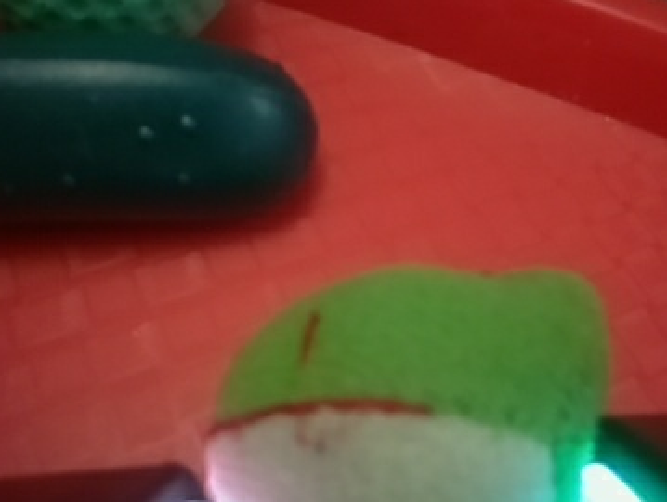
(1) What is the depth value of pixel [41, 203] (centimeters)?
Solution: 8.9
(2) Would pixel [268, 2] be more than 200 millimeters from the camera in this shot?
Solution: nope
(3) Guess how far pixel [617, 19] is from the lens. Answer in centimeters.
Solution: 10.6
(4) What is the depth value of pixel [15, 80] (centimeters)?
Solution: 8.1
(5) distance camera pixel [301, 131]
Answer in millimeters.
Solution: 93
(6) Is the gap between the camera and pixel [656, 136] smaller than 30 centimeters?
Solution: yep
